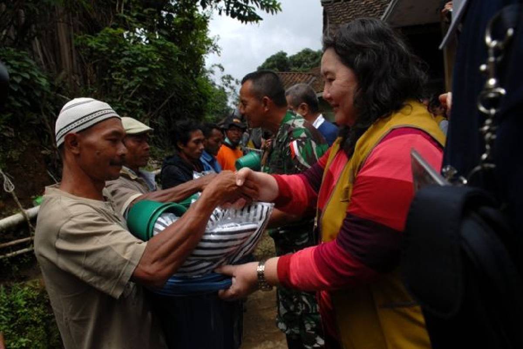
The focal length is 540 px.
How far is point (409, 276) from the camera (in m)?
0.927
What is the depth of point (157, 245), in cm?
150.5
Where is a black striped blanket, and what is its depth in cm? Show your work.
Location: (222, 237)
Edges: (174, 275), (272, 210)
Span in the image = √((272 - 174)² + (275 - 210)²) = 118 px
Physical span ≈ 33.2 cm
Depth = focal length × physical span / span in the image = 540 × 33.2 / 118 = 151.9 cm
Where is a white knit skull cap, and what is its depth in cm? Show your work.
Location: (81, 117)
Edges: (54, 128), (109, 105)
Span in the image = √((109 - 54)² + (128 - 105)²) = 60 px
Physical span ≈ 18.7 cm
Depth = focal length × physical span / span in the image = 540 × 18.7 / 60 = 168.3 cm
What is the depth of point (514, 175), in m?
0.876
